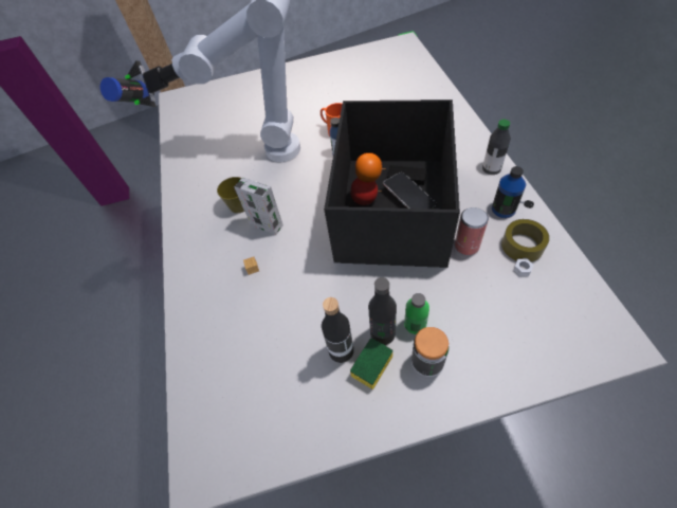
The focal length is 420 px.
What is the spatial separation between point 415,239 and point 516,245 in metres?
0.267

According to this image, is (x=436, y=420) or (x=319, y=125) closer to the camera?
(x=436, y=420)

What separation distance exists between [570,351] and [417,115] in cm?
71.7

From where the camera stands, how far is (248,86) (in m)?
1.648

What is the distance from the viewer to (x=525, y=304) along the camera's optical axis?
39.67 inches

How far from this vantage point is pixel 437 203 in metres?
1.209

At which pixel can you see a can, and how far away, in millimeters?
(471, 231), 1017 millimeters

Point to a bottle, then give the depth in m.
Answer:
(497, 148), 1.175 m

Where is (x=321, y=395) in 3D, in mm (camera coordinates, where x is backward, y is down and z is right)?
(-929, 313, -39)

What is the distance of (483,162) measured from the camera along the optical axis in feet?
4.112

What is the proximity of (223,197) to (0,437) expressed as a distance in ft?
5.501

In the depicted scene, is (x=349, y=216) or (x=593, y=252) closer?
(x=349, y=216)

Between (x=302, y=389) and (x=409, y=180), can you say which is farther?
(x=409, y=180)

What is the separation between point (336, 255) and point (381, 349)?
283mm

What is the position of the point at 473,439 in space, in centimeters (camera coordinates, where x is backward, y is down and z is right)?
(-170.2, 75.5, 54.8)

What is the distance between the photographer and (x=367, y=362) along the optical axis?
3.026ft

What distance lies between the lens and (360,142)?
1278mm

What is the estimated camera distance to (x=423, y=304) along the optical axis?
35.39 inches

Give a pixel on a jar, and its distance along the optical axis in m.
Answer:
(430, 351), 0.845 m

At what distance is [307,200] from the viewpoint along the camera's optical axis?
4.162 feet
